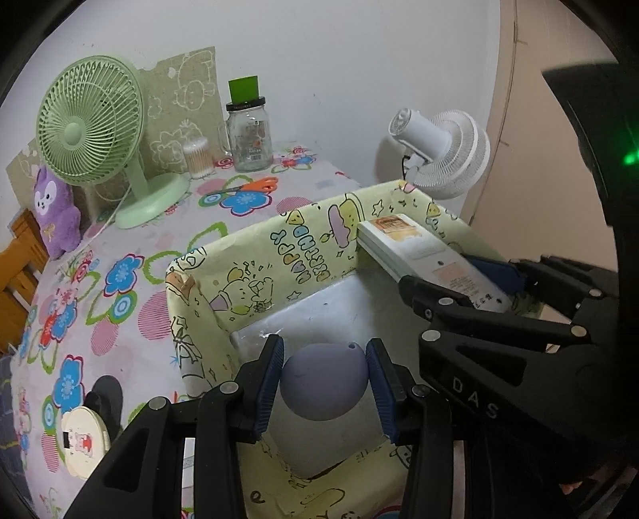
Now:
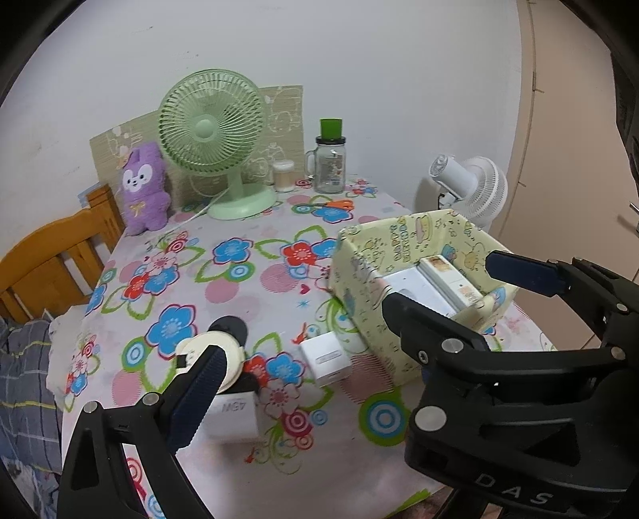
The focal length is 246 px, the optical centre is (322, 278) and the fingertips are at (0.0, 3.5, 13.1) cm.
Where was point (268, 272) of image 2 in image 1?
[149, 306]
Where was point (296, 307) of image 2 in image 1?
[170, 362]
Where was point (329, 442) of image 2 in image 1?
out of view
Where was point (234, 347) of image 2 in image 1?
[98, 431]
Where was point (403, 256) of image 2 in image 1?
[316, 274]
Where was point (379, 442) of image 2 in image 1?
out of view
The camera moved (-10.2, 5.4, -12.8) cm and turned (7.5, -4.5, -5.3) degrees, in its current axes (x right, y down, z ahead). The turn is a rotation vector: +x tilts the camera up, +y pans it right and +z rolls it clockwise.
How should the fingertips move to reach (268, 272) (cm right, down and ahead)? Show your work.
Match in image 1: (149, 306)
Lens distortion: too large to triangulate
Depth by eye ~ 36.6 cm
Right of the camera = (x - centre x) * depth / focal length = (268 - 322) * 36.6 / 246 = -8.0 cm
Down from the camera = (y - centre y) * depth / focal length = (272 - 278) * 36.6 / 246 = -0.9 cm
From the fingertips = (right, down, depth) - fingertips = (-8.0, -0.9, 36.6) - (0.0, 3.5, 13.1) = (-8.0, -4.4, 23.5) cm
Would the fingertips close on that exact spot? no
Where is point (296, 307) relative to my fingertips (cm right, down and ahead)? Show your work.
Match in image 1: (170, 362)
Lens distortion: too large to triangulate
Depth by eye ~ 31.4 cm
Right of the camera = (x - centre x) * depth / focal length = (296 - 322) * 31.4 / 246 = -3.3 cm
Down from the camera = (y - centre y) * depth / focal length = (307 - 278) * 31.4 / 246 = 3.7 cm
From the fingertips = (right, down, depth) - fingertips = (-3.3, 3.7, 31.4) - (0.0, 3.5, 13.1) = (-3.3, 0.2, 18.3) cm
Would the fingertips close on that exact spot? no
